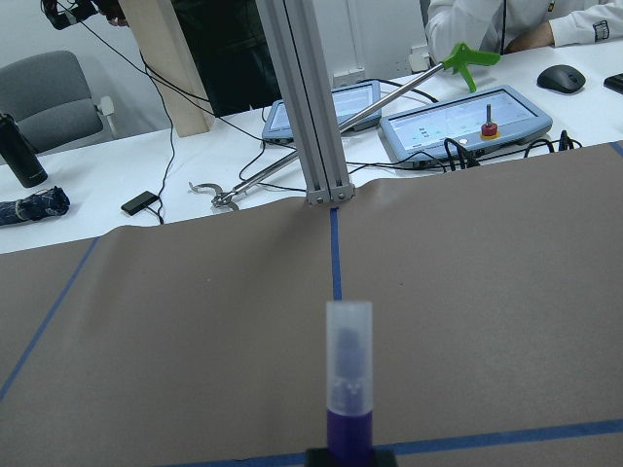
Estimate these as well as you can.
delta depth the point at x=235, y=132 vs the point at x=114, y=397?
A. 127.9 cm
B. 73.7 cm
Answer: B
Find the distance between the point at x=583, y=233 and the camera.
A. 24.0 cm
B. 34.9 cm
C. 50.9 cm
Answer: C
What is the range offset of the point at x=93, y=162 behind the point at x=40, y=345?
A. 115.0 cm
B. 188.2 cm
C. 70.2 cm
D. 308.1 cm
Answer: C
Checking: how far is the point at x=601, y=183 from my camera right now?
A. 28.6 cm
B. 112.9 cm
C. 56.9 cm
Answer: C
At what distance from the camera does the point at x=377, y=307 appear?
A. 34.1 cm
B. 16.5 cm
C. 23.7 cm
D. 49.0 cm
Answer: D
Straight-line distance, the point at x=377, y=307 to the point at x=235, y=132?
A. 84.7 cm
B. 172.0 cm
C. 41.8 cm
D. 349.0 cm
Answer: A
